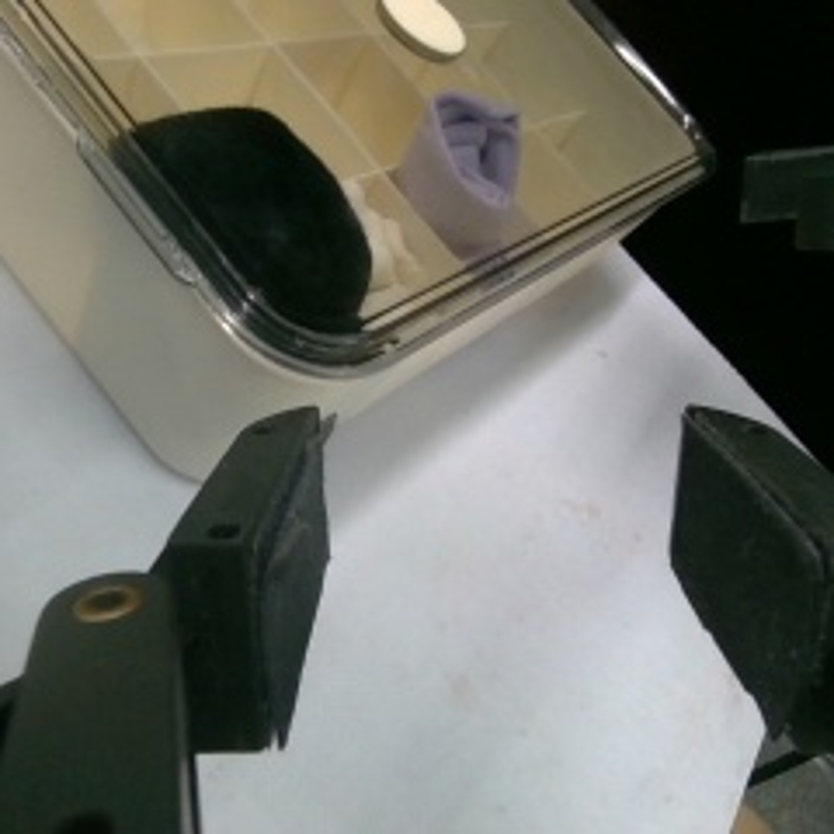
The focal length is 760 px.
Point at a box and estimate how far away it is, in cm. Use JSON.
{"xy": [123, 126], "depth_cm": 17.2}
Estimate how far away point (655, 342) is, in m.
0.405
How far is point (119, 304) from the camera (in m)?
0.193
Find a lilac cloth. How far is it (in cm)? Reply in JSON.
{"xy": [456, 178], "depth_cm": 24.9}
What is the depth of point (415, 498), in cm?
26.7
